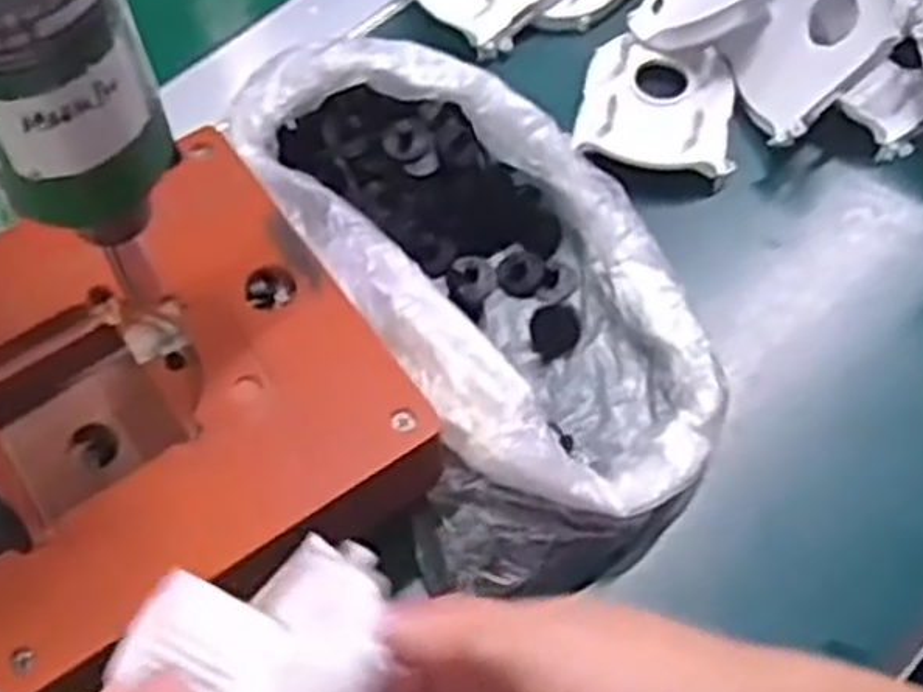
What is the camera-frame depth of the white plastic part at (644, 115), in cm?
47.7
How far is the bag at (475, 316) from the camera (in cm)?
42.3
